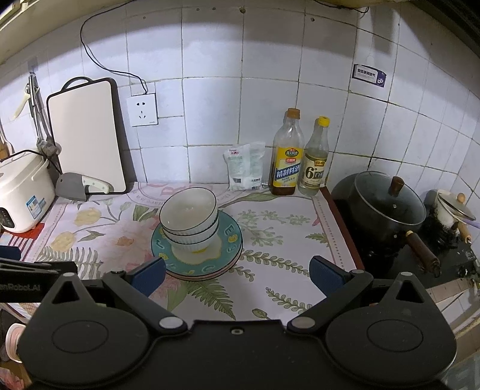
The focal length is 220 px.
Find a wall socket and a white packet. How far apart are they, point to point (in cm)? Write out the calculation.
Wall socket: at (142, 106), depth ≈ 54.3 cm
White packet: at (244, 160), depth ≈ 63.9 cm
Offset in the image plane ≈ 32.3 cm
Depth offset = 63.9 − 54.3 = 9.6 cm
Distance = √(offset in the image plane² + depth offset²) = √(32.3² + 9.6²) = 33.7 cm
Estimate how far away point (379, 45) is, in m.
0.408
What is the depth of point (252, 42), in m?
0.445
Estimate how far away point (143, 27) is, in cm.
39.6
